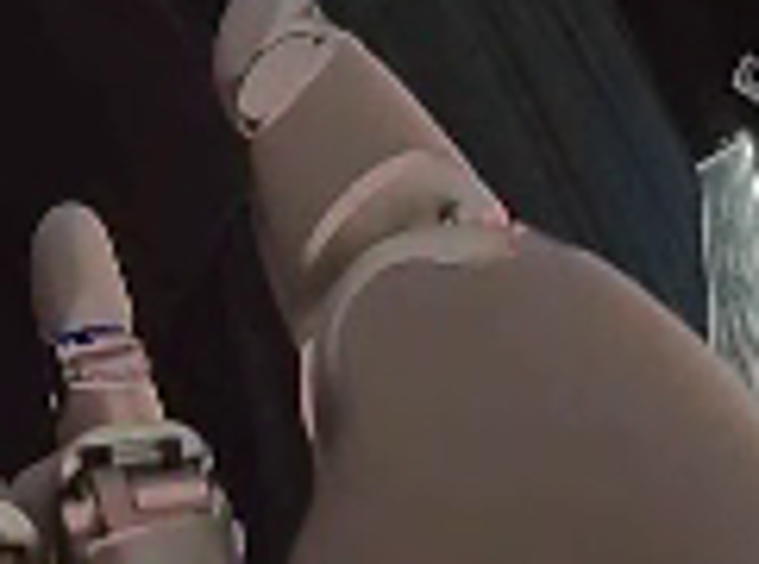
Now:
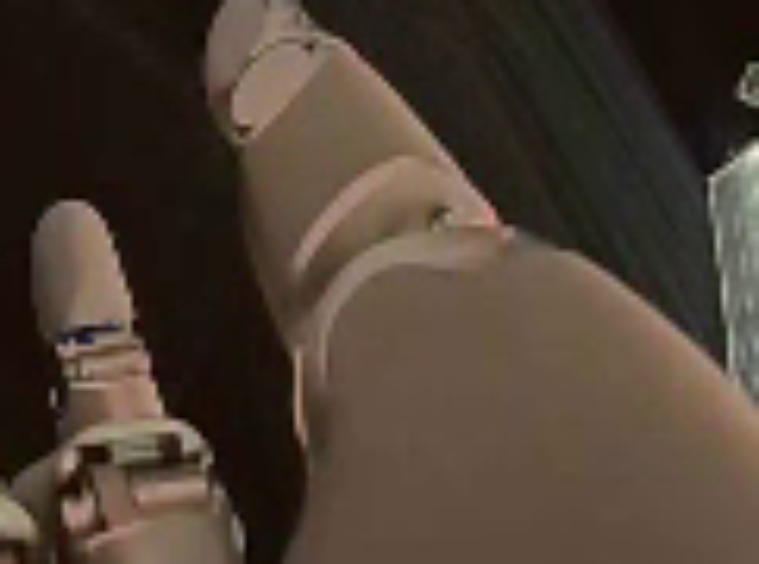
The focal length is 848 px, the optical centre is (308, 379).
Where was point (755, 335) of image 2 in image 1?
[738, 320]
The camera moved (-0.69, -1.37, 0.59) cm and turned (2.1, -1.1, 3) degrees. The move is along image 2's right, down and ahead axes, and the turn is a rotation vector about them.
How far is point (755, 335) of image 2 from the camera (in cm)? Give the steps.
Same point in image 1: (738, 320)
Lens distortion: too large to triangulate
Depth by eye ≈ 212.4 cm
